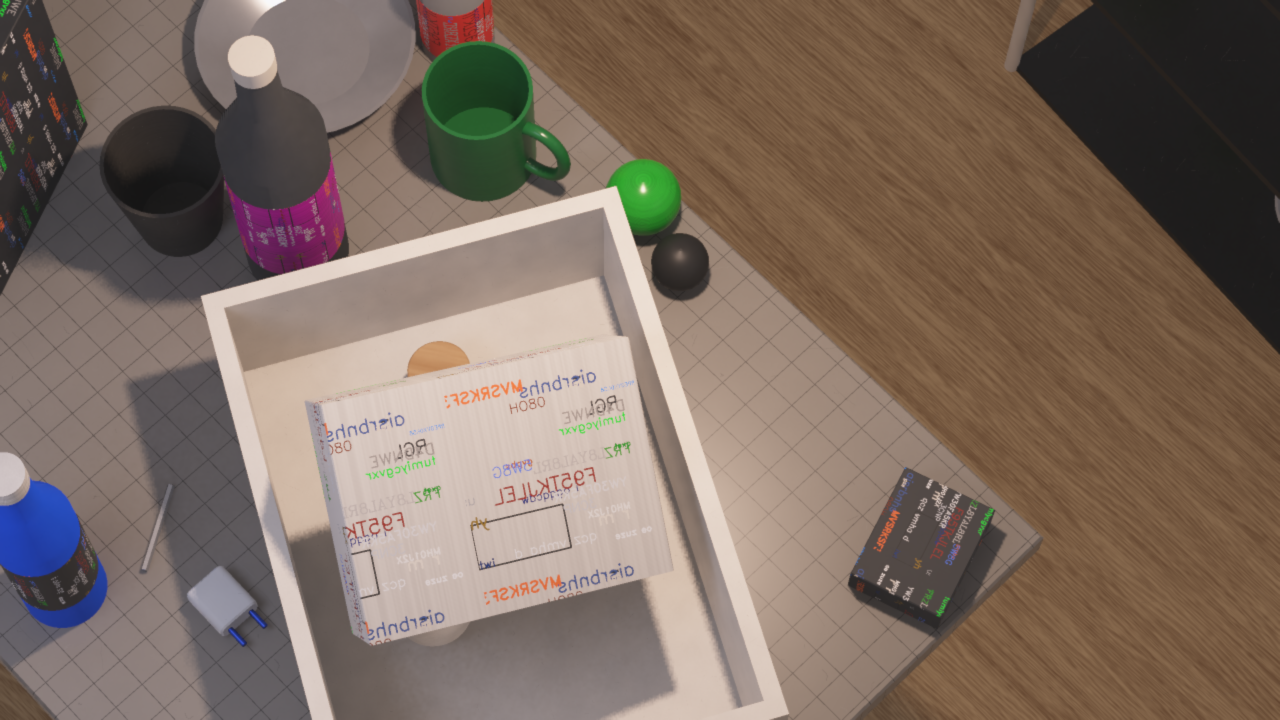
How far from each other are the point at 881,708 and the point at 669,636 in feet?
3.20

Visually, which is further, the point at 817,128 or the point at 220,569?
the point at 817,128

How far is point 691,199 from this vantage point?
319.3cm

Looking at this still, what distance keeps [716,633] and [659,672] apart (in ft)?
0.16

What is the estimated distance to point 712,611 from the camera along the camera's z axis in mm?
2043

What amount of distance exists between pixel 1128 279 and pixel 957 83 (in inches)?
11.75

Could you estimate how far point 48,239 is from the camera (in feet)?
7.07

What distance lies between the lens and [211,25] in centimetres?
220.3

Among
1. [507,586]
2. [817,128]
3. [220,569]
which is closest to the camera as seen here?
[507,586]

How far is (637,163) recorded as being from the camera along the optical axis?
212.6 cm

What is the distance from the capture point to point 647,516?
6.352ft

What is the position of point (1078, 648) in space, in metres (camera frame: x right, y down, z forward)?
(0.454, 0.299, 2.999)

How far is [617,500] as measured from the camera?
75.97 inches

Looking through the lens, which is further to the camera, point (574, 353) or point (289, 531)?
point (289, 531)

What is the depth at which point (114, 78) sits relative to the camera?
2.21m

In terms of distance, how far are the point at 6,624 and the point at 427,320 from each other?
371mm

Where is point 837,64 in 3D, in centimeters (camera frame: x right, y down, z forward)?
(22.2, -33.3, 325.9)
